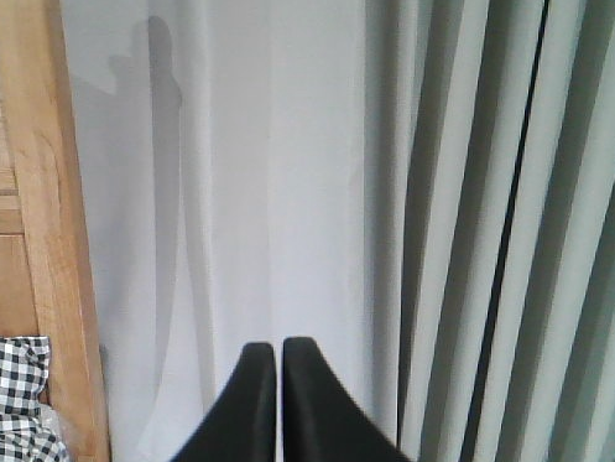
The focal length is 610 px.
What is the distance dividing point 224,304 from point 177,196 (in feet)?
0.57

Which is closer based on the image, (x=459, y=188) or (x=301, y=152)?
(x=301, y=152)

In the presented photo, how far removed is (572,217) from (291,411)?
1041mm

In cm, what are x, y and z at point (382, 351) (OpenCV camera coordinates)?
(13.2, 21.1, 108.5)

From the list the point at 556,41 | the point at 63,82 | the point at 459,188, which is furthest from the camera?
the point at 459,188

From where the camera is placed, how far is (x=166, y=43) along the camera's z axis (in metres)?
0.82

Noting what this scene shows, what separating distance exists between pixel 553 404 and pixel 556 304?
0.22 meters

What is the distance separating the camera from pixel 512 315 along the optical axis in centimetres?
108.1

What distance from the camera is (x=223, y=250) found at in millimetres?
857

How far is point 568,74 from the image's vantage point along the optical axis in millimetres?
950

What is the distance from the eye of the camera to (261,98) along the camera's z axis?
85.4 centimetres

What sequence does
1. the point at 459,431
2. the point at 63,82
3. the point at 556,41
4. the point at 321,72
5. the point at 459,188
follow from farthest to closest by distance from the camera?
the point at 459,431 > the point at 459,188 > the point at 556,41 > the point at 321,72 > the point at 63,82

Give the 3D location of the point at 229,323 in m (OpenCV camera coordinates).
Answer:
(-0.114, 0.135, 0.886)

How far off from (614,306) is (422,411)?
38.3cm

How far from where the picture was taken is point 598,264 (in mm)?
1143

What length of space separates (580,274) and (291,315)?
1.701 ft

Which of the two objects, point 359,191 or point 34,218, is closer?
point 34,218

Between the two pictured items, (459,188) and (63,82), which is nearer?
(63,82)

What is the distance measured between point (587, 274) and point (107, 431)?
2.751ft

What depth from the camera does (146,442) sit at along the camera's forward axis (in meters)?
0.95

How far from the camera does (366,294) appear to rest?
954mm

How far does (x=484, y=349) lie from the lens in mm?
1131

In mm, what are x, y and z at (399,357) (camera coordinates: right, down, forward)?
(161, 224, 1096)
